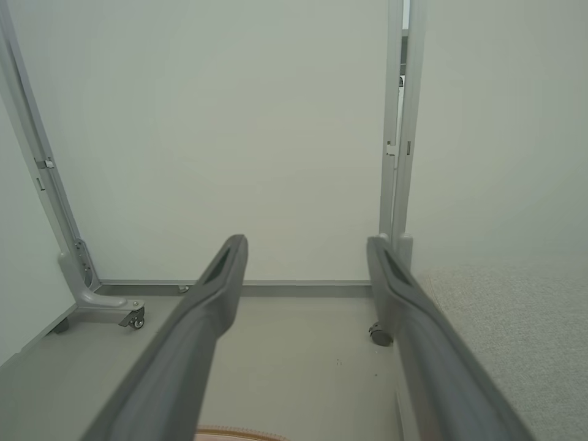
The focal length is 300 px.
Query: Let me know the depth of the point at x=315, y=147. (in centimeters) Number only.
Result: 78.5
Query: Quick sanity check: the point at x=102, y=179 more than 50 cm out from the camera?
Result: yep
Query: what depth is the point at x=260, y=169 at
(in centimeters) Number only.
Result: 81.9
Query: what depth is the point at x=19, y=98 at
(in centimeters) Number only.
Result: 74.1
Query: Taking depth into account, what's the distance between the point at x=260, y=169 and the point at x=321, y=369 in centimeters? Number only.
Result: 53.1
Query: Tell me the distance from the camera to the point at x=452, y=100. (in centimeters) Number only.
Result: 70.7
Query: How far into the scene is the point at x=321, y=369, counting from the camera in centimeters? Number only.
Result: 72.1
